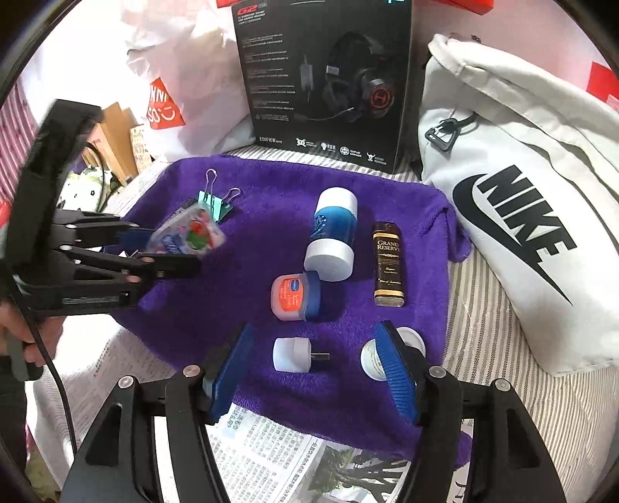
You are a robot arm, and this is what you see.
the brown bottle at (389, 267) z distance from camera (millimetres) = 181
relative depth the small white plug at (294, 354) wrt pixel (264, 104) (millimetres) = -127
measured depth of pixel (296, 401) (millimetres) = 135
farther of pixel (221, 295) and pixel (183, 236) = pixel (221, 295)
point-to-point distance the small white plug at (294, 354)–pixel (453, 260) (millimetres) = 165
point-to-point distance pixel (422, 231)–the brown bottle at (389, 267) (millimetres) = 48
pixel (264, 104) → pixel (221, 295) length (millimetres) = 252
